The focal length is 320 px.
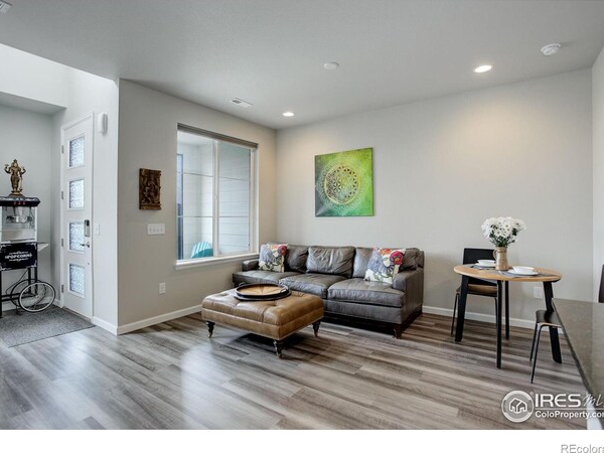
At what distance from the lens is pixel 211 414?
6.46 ft

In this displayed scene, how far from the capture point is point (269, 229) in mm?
5256

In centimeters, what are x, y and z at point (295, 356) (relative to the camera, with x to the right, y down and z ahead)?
(-6, 114, 281)

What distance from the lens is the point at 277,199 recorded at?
17.7 feet

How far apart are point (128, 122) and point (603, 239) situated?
472 centimetres

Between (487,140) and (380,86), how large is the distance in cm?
138

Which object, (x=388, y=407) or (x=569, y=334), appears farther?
(x=388, y=407)

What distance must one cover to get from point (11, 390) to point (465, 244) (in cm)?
436

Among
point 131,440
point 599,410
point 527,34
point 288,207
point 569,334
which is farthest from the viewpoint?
point 288,207

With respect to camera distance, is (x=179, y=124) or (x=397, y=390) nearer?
(x=397, y=390)

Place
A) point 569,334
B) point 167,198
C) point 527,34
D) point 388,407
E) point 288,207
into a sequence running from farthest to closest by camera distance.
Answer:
point 288,207, point 167,198, point 527,34, point 388,407, point 569,334

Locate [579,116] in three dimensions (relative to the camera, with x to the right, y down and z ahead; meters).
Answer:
(2.78, -1.10, 3.20)

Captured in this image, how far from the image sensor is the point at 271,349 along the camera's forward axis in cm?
295

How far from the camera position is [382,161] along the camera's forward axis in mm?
4356

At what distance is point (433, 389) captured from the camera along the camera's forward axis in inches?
88.7

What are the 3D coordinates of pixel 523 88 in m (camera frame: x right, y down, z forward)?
(2.39, -1.49, 3.45)

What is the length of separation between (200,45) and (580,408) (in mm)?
3851

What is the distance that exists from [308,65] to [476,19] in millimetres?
1436

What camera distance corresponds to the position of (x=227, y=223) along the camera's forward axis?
4761 millimetres

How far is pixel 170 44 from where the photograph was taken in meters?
2.75

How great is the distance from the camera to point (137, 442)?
67.2 inches

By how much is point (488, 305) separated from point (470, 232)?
868mm

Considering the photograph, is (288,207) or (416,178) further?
(288,207)
